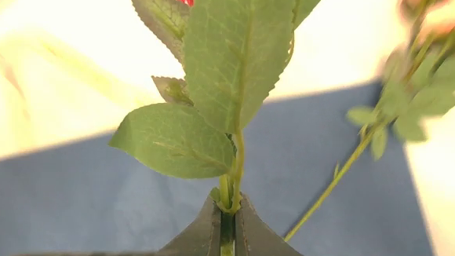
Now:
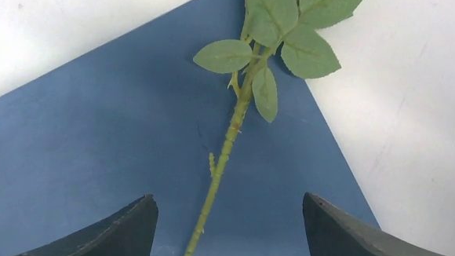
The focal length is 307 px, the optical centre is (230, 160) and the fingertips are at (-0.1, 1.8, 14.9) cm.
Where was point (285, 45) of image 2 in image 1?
[397, 119]
